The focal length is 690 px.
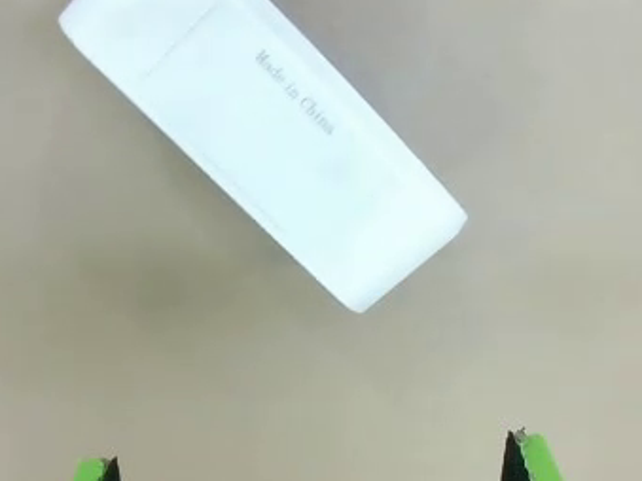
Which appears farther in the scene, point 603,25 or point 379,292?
point 603,25

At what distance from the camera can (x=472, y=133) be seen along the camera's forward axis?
0.905ft

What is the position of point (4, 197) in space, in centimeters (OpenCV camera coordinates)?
(-13.0, -1.8, 26.1)

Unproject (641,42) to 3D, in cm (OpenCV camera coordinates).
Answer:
(14.2, -8.7, 27.2)

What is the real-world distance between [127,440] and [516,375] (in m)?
0.18

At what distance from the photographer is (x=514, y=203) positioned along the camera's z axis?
287mm

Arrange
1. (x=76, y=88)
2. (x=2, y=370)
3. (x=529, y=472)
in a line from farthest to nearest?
(x=2, y=370)
(x=76, y=88)
(x=529, y=472)

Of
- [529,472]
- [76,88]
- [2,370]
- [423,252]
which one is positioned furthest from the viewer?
[2,370]

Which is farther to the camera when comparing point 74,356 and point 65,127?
point 74,356

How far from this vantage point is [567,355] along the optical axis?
1.022 feet

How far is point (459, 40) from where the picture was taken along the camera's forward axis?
0.866ft

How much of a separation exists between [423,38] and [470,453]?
19.6 cm

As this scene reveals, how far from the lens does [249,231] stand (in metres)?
0.28

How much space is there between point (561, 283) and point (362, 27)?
144 mm

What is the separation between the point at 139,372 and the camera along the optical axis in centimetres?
29.0

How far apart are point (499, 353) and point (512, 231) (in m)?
0.06

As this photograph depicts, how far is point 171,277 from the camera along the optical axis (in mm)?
279

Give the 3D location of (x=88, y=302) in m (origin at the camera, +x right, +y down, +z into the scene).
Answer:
(-0.098, 0.026, 0.278)

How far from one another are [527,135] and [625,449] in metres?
0.18

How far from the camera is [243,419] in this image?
303 mm

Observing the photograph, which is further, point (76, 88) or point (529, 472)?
point (76, 88)

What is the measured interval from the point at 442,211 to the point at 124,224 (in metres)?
0.13

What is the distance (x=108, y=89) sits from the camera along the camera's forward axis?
254 mm
